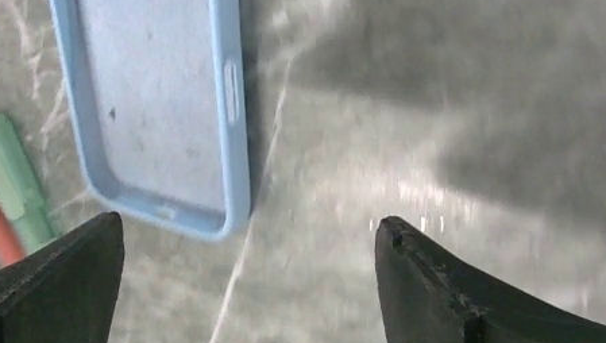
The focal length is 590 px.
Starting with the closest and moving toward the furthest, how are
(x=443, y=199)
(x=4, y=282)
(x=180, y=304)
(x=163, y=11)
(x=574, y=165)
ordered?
(x=4, y=282) → (x=574, y=165) → (x=443, y=199) → (x=163, y=11) → (x=180, y=304)

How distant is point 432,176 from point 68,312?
10.1cm

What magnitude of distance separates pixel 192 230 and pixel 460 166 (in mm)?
96

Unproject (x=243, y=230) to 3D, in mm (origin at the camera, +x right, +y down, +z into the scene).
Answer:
(-22, 21, 209)

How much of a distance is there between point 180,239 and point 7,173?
0.091 meters

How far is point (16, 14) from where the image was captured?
0.755 feet

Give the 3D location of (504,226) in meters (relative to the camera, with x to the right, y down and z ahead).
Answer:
(0.054, 0.015, 0.160)

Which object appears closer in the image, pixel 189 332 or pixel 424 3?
pixel 424 3

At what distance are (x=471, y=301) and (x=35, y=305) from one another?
0.068 metres

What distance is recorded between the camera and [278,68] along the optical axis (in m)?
0.177

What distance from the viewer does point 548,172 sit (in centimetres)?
14.9

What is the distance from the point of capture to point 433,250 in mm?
115

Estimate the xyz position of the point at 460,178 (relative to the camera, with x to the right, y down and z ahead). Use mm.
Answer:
(43, 2, 161)

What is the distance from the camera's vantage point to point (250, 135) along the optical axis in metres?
0.192

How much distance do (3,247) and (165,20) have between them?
16.7 centimetres

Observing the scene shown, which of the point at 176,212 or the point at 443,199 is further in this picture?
the point at 176,212

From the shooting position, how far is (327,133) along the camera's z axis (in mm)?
177

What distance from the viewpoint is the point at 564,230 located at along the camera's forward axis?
0.153m

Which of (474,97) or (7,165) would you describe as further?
(7,165)

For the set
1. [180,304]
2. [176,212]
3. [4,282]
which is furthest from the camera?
[180,304]

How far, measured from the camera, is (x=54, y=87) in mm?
234

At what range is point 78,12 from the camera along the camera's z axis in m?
0.207

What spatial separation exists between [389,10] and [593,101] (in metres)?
0.054
